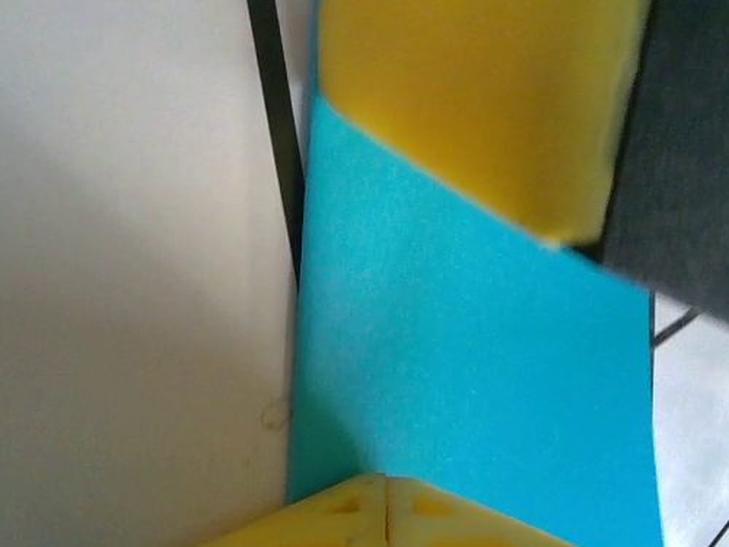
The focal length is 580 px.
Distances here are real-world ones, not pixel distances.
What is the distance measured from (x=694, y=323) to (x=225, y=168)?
0.15 meters

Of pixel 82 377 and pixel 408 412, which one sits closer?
pixel 82 377

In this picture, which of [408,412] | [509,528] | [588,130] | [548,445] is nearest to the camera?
[588,130]

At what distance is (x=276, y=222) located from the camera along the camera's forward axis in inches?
2.97

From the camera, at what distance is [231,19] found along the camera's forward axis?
0.07 metres

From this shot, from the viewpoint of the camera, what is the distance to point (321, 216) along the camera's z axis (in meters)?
0.08

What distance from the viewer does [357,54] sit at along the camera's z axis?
0.07 meters

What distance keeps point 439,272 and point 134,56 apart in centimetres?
5.5

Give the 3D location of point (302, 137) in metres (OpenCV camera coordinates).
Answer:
(-0.008, -0.018, 0.076)

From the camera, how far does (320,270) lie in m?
0.08

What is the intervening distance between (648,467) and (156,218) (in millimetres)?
150

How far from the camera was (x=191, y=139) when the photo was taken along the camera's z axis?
0.07 metres

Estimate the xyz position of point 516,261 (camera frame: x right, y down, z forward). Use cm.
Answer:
(2.9, -0.2, 10.8)

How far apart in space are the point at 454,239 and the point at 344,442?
0.04 m

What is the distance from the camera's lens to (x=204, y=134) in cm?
6.8

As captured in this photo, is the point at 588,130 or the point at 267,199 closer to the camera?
the point at 588,130

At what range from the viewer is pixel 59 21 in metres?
0.06

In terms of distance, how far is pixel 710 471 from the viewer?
0.639ft

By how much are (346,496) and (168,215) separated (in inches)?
1.81

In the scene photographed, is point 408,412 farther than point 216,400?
Yes

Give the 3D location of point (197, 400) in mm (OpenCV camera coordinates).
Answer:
(-21, 16, 71)

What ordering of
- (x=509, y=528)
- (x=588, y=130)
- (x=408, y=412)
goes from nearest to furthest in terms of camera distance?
(x=588, y=130)
(x=509, y=528)
(x=408, y=412)

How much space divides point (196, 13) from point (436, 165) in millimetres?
32
